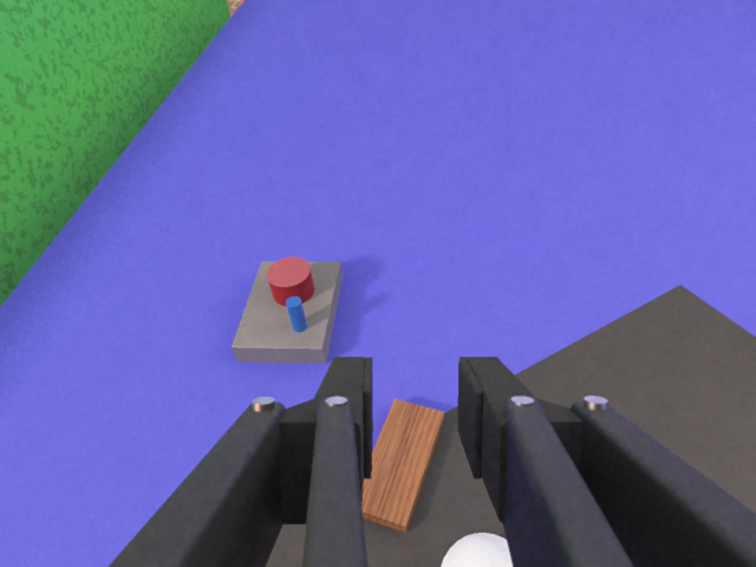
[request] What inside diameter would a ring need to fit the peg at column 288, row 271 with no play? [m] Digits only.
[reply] 0.030
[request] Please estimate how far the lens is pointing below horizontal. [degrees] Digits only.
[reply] 44
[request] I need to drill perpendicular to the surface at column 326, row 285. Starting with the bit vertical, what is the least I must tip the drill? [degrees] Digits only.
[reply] 0
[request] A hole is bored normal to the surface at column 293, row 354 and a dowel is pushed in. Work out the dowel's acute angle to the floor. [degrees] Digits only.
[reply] 0
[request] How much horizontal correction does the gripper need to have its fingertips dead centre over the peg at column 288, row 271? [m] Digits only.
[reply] 0.200
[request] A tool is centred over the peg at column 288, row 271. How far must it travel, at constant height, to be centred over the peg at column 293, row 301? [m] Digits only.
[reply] 0.035
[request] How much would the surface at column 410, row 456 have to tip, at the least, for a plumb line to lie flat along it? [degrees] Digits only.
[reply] 90
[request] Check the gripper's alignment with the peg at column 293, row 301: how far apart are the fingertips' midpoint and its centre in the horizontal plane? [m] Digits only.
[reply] 0.166
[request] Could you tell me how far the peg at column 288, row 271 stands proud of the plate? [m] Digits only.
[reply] 0.019
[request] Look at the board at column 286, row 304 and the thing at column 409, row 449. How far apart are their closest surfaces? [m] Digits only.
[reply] 0.056
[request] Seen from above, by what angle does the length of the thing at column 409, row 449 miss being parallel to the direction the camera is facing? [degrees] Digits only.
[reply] 25
